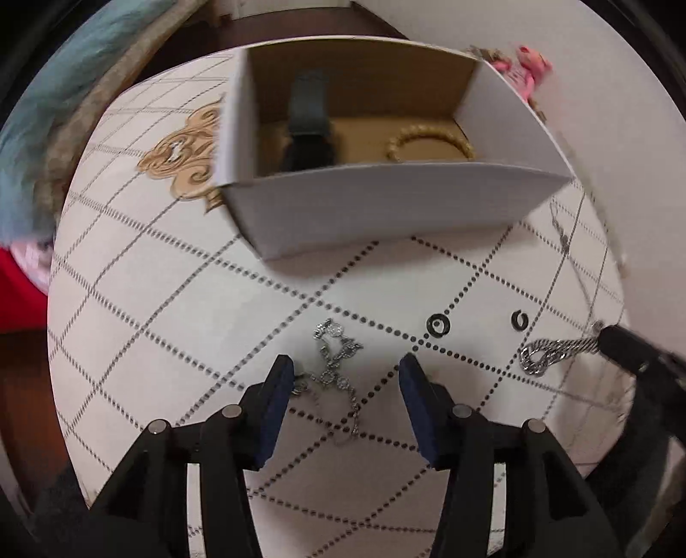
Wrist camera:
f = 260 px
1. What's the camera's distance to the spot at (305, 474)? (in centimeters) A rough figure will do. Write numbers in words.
eleven centimetres
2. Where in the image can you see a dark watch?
(311, 125)
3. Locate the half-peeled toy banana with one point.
no half-peeled toy banana visible
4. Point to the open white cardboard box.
(386, 206)
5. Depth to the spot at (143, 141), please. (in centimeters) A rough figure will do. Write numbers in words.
sixteen centimetres
